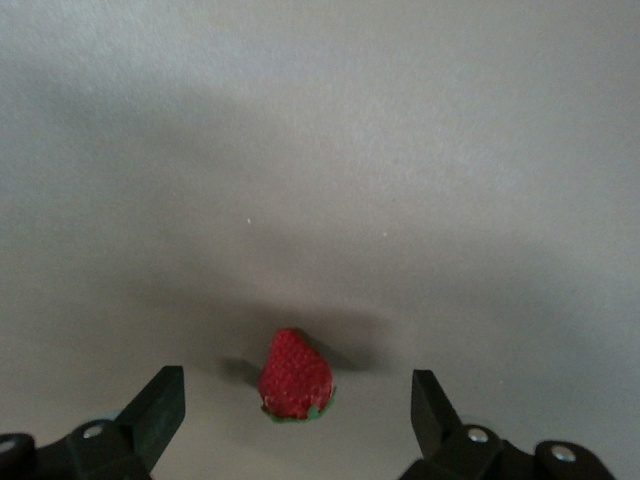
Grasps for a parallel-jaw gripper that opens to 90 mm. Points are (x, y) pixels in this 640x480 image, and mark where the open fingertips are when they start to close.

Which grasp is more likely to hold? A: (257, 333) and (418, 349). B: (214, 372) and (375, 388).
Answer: B

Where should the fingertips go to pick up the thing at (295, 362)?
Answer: [[233, 372], [356, 366]]

